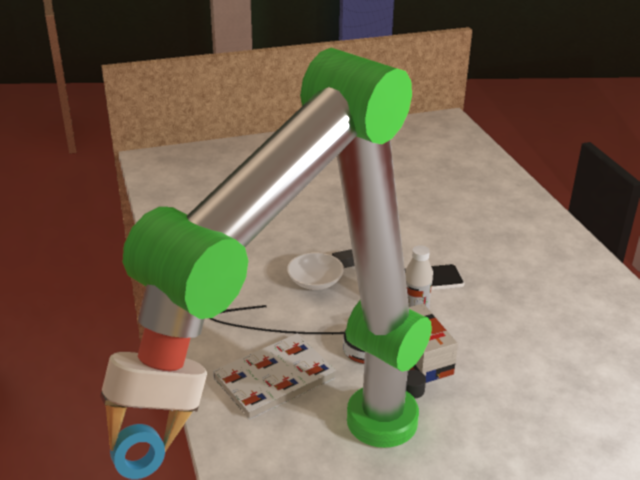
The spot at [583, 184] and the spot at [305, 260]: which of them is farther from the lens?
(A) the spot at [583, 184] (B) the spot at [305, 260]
A

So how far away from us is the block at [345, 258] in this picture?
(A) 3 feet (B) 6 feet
B

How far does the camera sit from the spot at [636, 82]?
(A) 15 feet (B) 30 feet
A

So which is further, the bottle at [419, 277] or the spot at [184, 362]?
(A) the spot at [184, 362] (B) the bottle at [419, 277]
B

